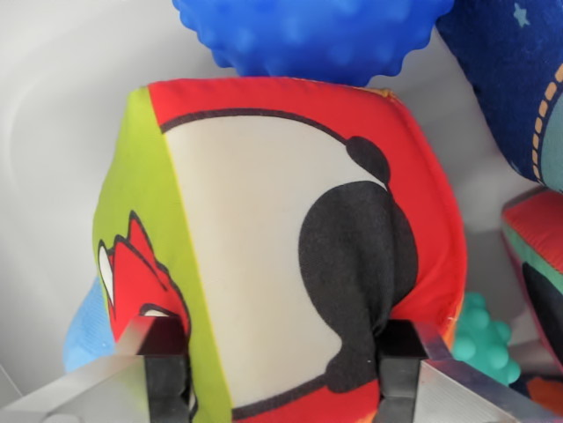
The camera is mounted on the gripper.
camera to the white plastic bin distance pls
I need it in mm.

179

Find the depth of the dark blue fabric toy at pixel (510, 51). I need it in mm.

127

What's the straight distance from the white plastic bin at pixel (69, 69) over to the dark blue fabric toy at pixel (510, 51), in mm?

160

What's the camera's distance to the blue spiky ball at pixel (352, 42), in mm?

107

